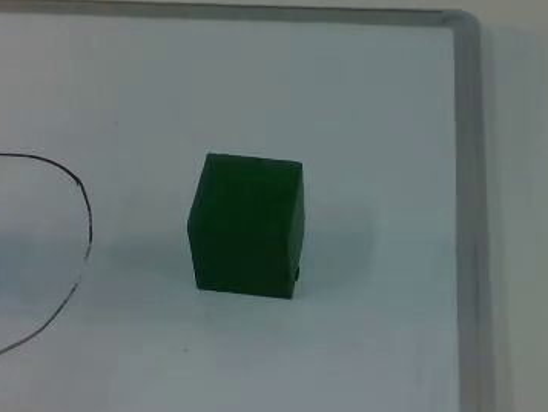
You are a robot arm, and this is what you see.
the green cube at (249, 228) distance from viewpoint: 438 mm
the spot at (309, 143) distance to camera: 547 mm
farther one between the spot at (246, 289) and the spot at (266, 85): The spot at (266, 85)
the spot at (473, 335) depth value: 448 mm
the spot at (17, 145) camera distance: 563 mm
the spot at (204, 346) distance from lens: 454 mm
